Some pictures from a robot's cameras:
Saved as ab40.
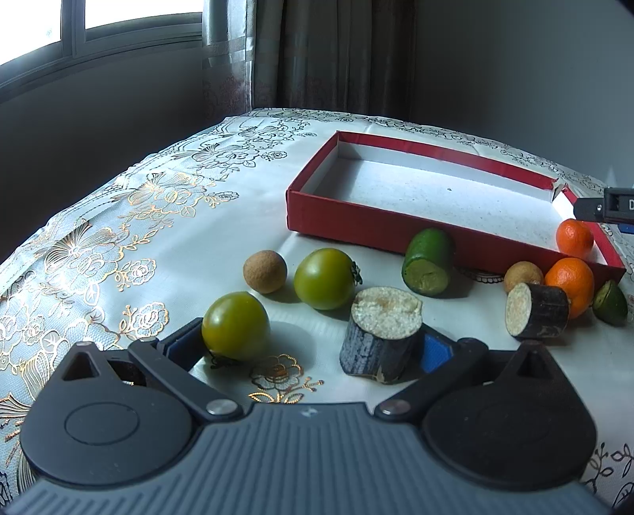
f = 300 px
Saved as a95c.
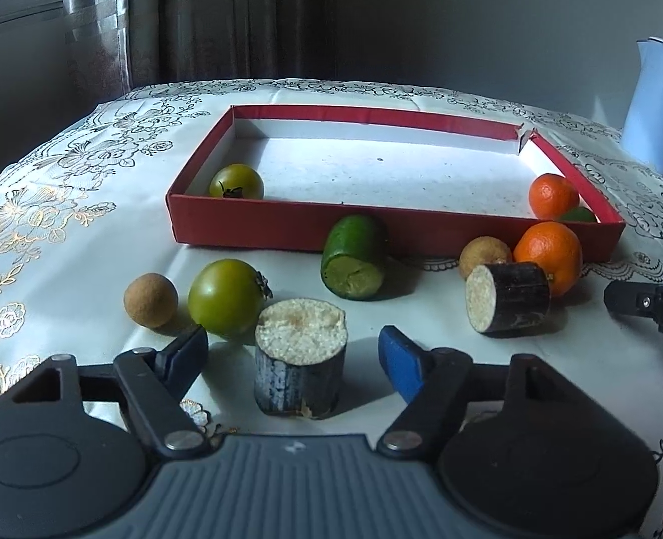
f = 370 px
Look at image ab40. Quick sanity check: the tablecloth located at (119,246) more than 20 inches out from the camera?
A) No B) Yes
A)
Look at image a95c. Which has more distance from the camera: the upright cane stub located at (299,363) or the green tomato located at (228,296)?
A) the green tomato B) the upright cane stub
A)
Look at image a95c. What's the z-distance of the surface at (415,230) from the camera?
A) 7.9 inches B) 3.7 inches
A)
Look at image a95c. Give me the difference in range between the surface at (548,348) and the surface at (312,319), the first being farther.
1.2 inches
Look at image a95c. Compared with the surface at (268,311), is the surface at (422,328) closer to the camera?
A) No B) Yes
A)
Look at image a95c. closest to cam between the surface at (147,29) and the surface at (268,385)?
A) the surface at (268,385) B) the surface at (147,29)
A)
